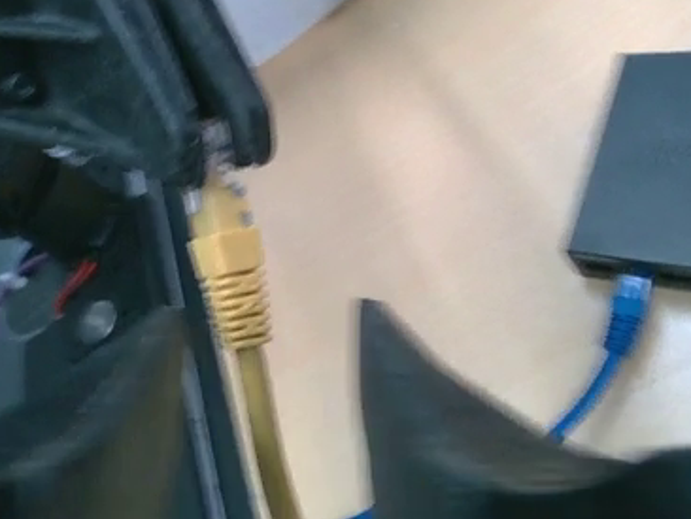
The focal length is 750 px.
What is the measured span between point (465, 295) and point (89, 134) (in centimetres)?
22.6

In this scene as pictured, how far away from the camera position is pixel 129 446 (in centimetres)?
9.4

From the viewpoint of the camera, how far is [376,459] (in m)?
0.107

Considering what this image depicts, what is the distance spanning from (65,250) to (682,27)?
391 mm

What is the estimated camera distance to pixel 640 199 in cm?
30.2

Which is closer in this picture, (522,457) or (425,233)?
(522,457)

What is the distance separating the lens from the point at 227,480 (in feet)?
1.250

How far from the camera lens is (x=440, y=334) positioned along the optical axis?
35.1cm

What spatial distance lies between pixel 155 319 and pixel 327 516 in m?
0.236

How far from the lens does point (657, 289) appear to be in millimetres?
308

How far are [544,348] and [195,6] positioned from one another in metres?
0.229

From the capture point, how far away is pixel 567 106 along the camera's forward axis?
367mm

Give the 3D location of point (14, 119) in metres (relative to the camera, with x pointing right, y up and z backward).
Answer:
(-0.081, 0.034, -0.176)

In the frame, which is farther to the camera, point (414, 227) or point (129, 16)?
point (414, 227)

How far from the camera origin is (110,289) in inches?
19.34

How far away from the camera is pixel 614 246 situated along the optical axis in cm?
29.9

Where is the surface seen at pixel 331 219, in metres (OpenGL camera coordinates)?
(-0.008, 0.023, -0.419)

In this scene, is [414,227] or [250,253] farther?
[414,227]

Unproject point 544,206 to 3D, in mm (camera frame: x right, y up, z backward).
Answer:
(91, 25, -351)

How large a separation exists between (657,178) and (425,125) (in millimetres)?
141

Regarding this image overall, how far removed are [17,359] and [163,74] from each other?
1.460 feet

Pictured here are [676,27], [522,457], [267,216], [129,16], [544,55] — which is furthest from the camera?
[267,216]

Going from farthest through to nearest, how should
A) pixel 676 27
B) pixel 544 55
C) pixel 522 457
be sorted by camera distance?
pixel 544 55, pixel 676 27, pixel 522 457
